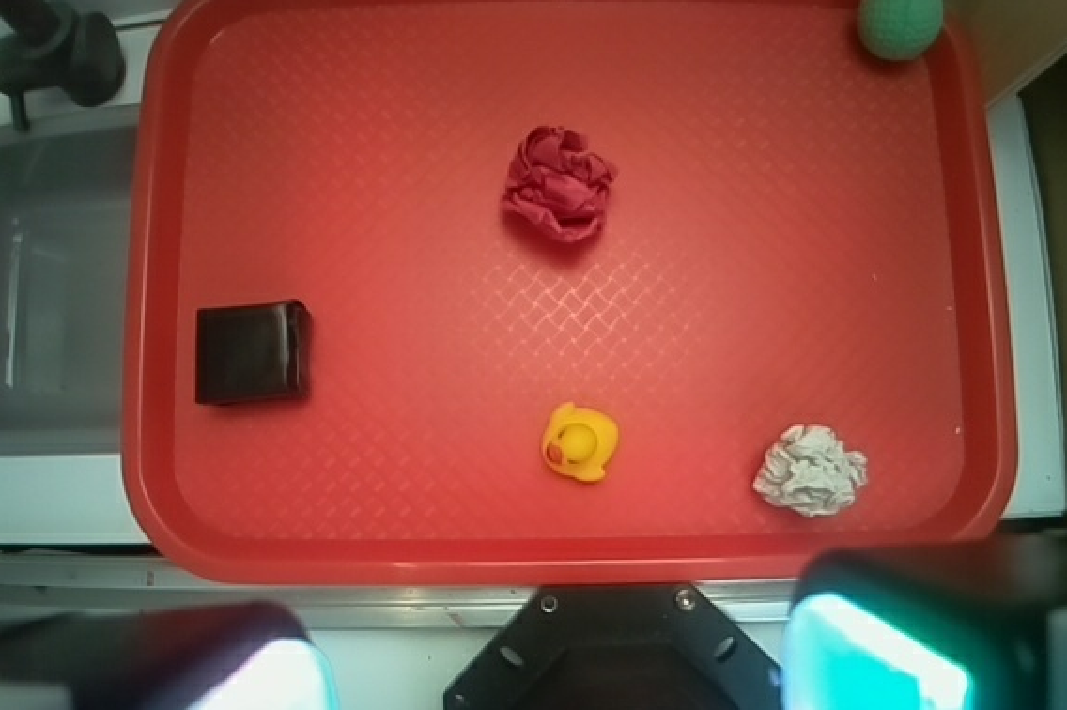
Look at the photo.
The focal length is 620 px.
The red paper lies at roughly 11 inches from the camera.
The actual distance between the tray at pixel (372,524) and the red paper at pixel (556,185) is close to 7 inches.
The distance between the lens and the tray is 11 inches.
Edge to edge, the red paper spans 2 inches.
